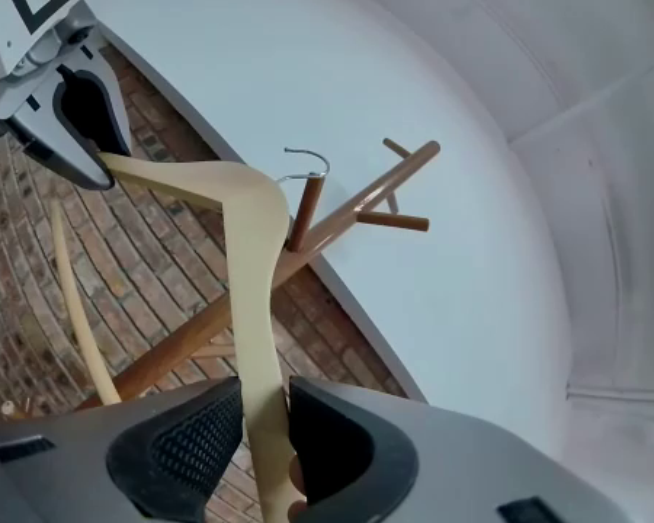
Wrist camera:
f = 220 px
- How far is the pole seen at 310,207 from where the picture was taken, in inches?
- Roughly 8.8 in.
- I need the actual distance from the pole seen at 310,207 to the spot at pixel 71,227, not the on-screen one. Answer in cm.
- Roughly 62.8 cm.
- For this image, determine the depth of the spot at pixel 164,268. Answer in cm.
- Roughly 43.0 cm.
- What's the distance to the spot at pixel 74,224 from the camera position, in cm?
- Roughly 32.8 cm.
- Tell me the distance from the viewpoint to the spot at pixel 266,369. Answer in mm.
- Roughly 99 mm.
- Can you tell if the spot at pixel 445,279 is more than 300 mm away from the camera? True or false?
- True.
